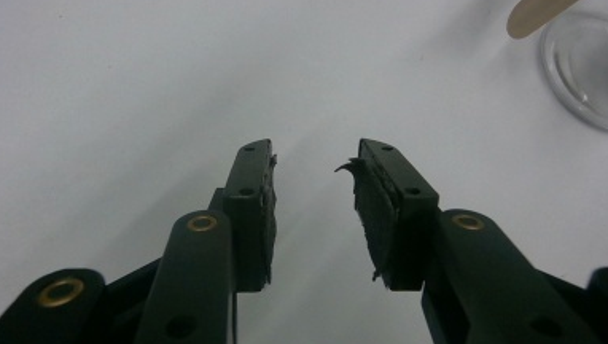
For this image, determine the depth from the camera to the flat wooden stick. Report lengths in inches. ~6.0 inches
